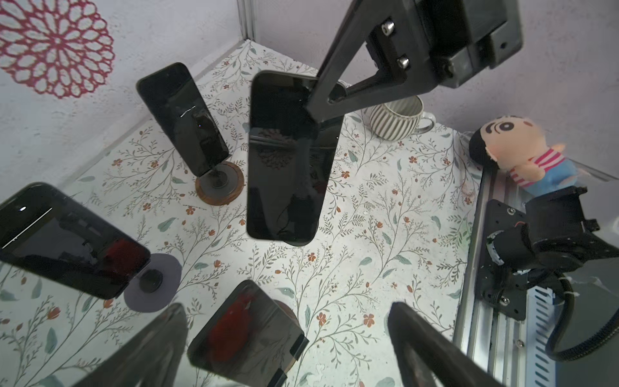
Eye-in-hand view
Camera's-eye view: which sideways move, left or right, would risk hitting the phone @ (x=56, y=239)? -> Left
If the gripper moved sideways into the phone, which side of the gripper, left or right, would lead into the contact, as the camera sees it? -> Left
